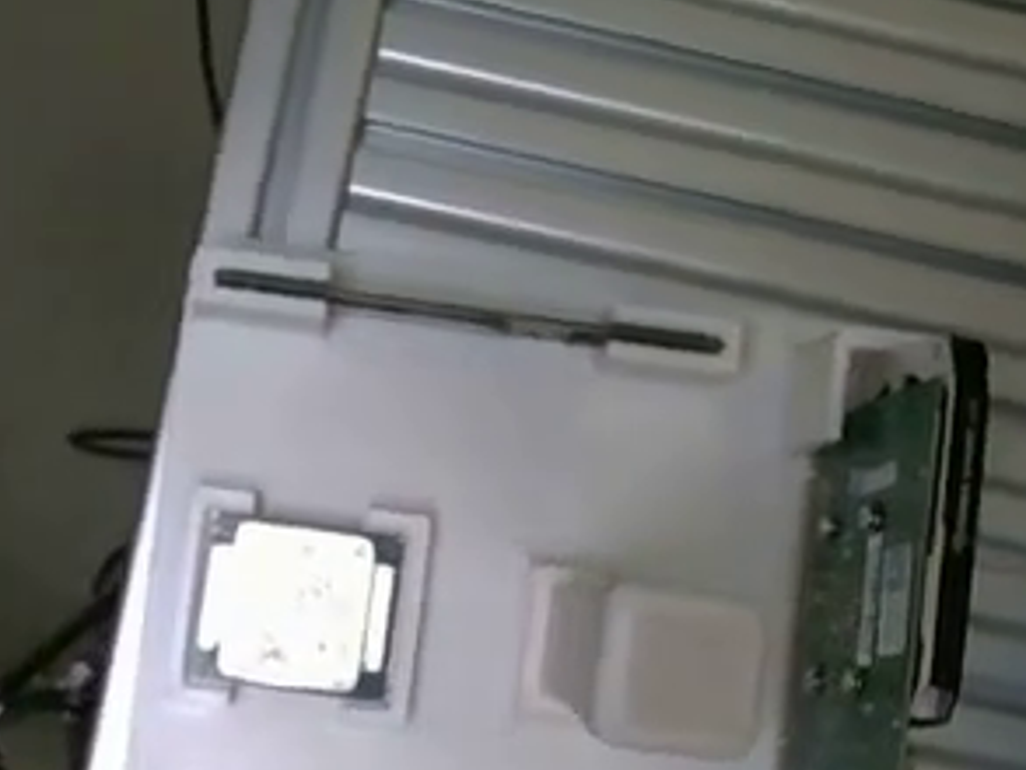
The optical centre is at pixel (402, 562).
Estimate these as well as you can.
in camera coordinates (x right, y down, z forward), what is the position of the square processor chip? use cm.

(-2.8, 1.1, 36.6)

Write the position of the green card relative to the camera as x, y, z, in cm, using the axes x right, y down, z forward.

(10.9, 3.4, 32.9)

